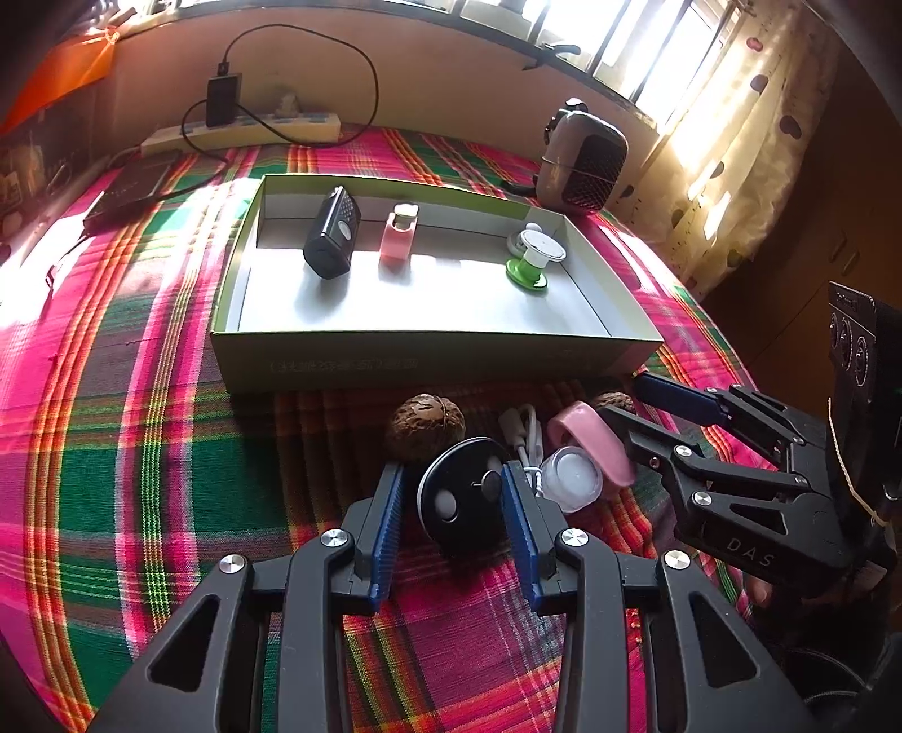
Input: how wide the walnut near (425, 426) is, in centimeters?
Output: 2.8cm
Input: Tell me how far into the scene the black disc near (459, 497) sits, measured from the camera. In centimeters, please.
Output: 11.2cm
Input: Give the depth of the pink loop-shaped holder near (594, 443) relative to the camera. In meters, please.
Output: 0.143m
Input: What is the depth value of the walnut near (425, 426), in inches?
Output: 4.5in
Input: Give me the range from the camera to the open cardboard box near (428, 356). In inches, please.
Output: 5.5in
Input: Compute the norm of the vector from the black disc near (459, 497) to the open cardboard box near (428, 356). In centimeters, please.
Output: 5.8cm
